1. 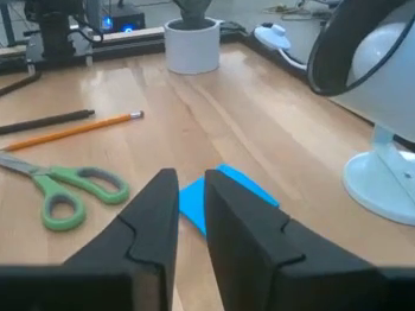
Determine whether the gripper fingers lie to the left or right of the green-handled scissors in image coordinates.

right

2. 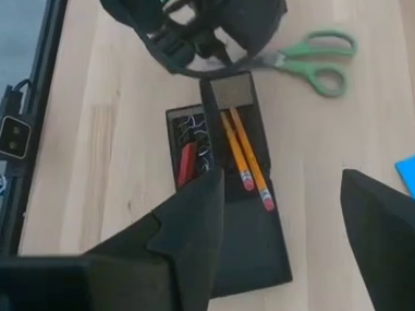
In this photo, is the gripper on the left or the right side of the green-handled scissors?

left

